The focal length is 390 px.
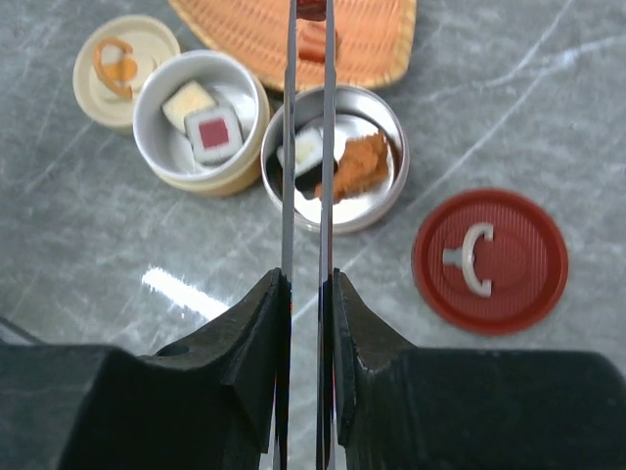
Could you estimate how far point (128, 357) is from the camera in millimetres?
38

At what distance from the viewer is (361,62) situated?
333 mm

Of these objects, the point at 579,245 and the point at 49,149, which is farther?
the point at 49,149

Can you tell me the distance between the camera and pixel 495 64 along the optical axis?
0.337m

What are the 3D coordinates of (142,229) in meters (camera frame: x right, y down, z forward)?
(-0.169, -0.003, 0.365)

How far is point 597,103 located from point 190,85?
348 mm

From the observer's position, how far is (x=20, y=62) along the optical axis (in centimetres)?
41.2

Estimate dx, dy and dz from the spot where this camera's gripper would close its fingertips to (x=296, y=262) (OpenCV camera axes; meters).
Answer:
(-0.015, 0.008, 0.189)

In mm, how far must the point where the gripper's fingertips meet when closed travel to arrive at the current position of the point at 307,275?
187

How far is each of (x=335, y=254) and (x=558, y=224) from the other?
7.23 inches

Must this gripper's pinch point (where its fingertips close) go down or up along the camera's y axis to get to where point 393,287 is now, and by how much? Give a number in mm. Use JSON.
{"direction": "down", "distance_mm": 27}

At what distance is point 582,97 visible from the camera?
32.2 centimetres

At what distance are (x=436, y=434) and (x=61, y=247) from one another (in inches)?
17.13

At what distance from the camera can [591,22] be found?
0.330 metres

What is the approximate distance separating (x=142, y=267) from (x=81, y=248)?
0.226 ft

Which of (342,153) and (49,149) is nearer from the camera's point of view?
(342,153)

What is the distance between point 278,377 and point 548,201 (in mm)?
288

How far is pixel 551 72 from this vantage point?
0.329 meters

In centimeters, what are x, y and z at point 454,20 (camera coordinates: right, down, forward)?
(12.2, -19.4, 34.8)

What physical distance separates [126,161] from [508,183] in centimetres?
35.4

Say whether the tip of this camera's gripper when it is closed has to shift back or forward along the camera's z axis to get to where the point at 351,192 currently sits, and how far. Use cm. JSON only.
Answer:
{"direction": "forward", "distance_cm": 17.1}

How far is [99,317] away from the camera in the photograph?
35.9cm

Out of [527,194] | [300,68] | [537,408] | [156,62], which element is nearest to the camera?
[537,408]

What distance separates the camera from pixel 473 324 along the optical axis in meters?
0.296

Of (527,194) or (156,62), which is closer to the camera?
(527,194)

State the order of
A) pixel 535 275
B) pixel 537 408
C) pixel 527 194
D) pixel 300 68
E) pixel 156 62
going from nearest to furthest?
pixel 537 408 < pixel 535 275 < pixel 527 194 < pixel 300 68 < pixel 156 62

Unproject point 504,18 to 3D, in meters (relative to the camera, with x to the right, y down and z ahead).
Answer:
(0.165, -0.192, 0.341)
